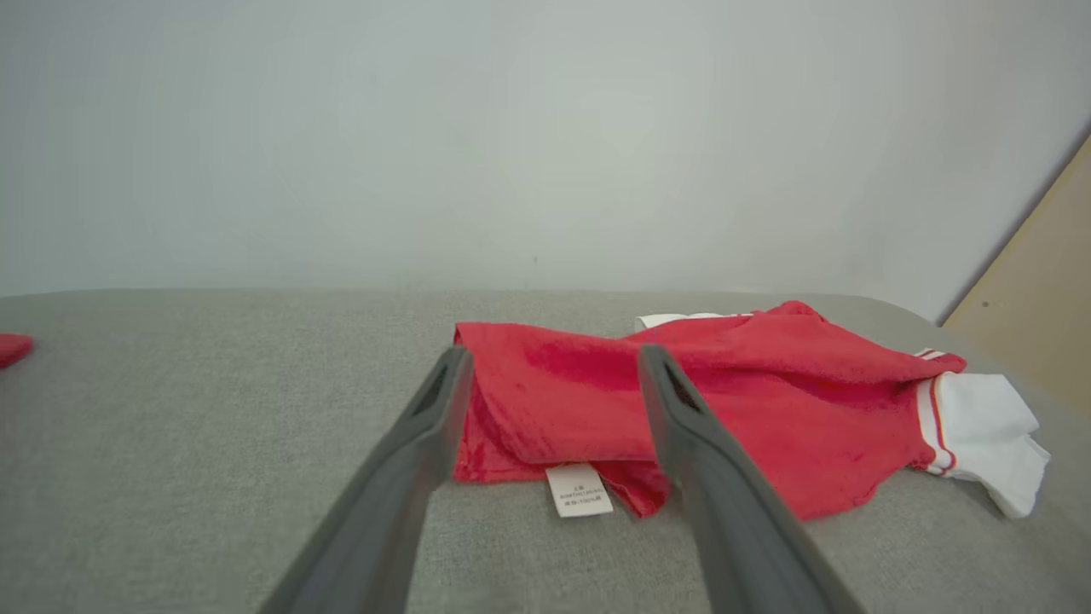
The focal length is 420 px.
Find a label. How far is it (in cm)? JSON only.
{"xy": [579, 489], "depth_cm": 20.0}
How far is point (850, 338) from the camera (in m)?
0.314
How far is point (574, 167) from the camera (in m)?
0.599
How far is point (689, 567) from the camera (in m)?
0.183
